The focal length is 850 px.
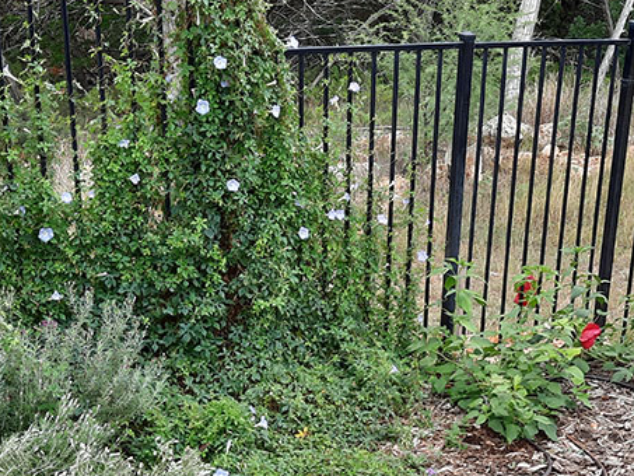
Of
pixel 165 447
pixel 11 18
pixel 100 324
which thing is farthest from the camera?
pixel 11 18

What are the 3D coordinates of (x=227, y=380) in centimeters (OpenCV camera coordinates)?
(-34, 55, 326)

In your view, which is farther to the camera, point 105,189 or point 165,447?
point 105,189

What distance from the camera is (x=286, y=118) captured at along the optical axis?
3.41 metres

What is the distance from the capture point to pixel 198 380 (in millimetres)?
3272

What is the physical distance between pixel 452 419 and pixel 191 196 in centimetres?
142

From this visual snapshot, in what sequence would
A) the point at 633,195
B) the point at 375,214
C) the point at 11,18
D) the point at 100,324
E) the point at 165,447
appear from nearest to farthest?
the point at 165,447, the point at 100,324, the point at 375,214, the point at 633,195, the point at 11,18

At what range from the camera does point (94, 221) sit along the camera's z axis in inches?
130

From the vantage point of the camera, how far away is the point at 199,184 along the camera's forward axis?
10.9ft

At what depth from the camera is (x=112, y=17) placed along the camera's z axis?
13.0m

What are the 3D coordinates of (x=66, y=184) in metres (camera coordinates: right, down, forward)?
(-1.61, -0.34, 5.54)

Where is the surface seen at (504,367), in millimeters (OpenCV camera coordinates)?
(808, 557, 3586)

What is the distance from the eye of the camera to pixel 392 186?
3.95m

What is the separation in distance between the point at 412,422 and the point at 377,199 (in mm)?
1257

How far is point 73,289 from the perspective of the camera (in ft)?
10.7

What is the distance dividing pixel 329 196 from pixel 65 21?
1260 mm

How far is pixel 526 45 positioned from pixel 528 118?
24.0ft

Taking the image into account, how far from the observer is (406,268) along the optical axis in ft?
12.7

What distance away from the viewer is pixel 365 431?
3260mm

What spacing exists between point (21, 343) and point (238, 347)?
928mm

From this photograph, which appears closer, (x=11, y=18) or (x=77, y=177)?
(x=77, y=177)

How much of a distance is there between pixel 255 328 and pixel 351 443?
23.8 inches

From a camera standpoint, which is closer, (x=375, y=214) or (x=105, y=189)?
(x=105, y=189)
